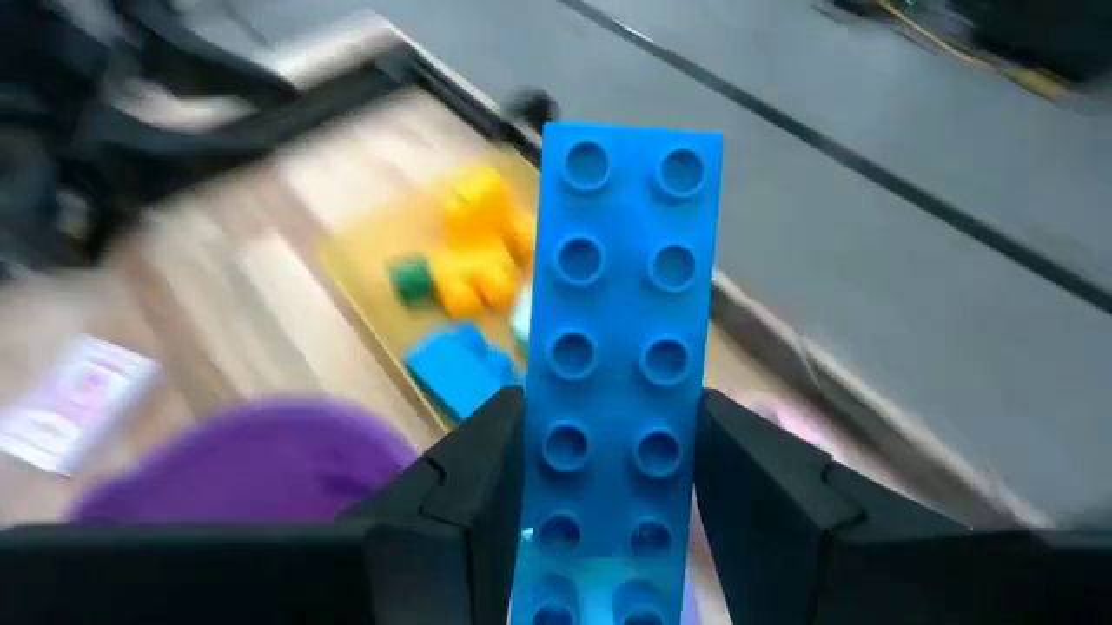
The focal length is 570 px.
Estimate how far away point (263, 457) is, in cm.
29.4
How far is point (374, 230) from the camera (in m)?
0.52
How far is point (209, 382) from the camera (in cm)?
43.5
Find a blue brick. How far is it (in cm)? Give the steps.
Position in the image: (628, 176)
Endpoints: (529, 372), (700, 385)
Span in pixels = √((700 − 529)² + (385 − 372)²) = 171 px
Real span ≈ 3.0 cm
Depth = focal length × real span ÷ span in pixels = 570 × 3.0 ÷ 171 = 10.0 cm
